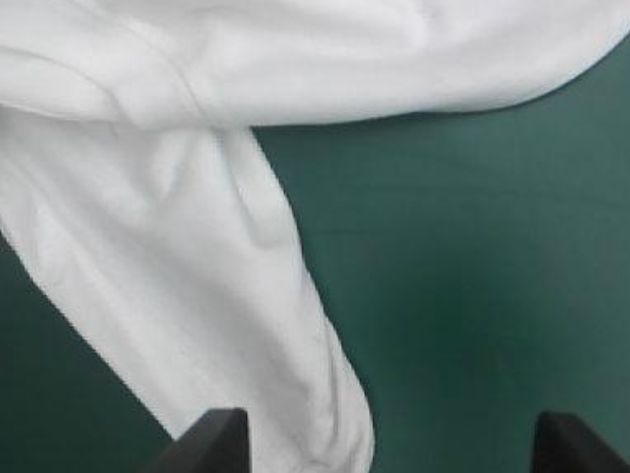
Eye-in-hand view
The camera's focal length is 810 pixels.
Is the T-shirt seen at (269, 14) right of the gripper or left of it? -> Left
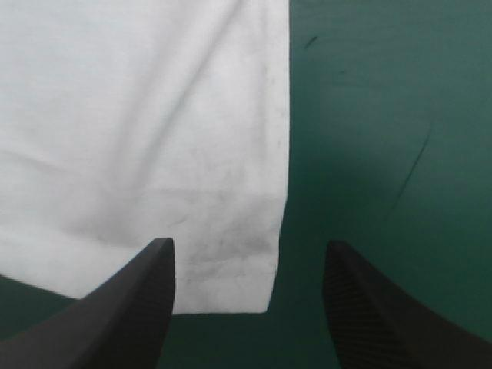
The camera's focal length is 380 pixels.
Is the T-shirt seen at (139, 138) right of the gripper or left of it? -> Left
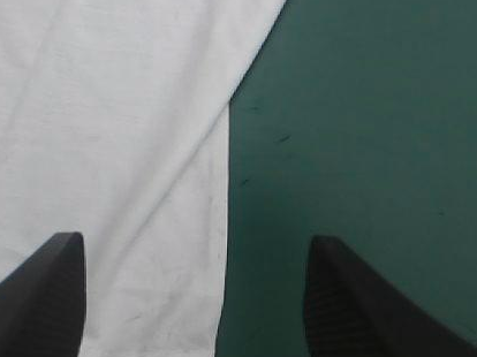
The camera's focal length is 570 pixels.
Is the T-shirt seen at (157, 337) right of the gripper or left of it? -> Left
